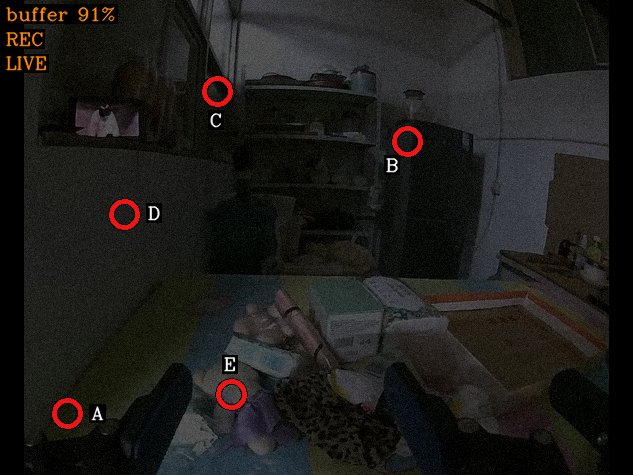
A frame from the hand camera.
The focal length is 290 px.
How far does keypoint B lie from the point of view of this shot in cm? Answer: The estimated depth of keypoint B from the camera is 199.7 centimeters.
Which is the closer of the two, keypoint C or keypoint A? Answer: Looking at keypoint C and keypoint A, the camera sits closer to keypoint A.
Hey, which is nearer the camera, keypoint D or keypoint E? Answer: Comparing keypoint D with keypoint E, the nearer to the camera is keypoint E.
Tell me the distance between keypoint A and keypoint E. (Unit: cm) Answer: The straight-line distance between keypoint A and keypoint E is 18.0 centimeters.
